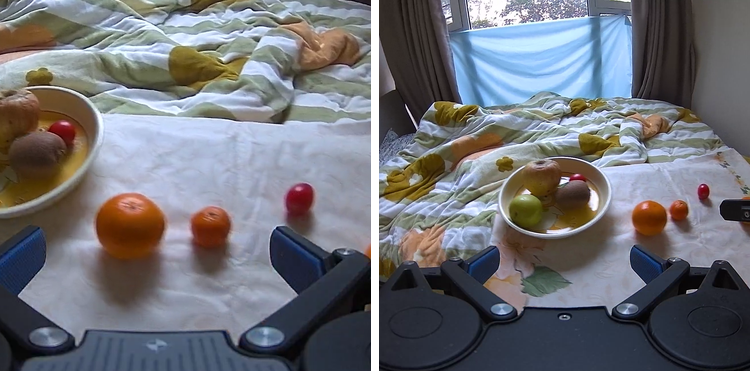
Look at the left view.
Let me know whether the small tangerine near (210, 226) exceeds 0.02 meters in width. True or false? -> true
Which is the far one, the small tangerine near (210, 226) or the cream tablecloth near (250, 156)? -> the cream tablecloth
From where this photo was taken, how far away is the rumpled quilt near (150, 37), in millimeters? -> ~853 millimeters
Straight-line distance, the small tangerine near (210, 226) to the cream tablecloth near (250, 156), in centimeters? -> ~11.6 centimeters
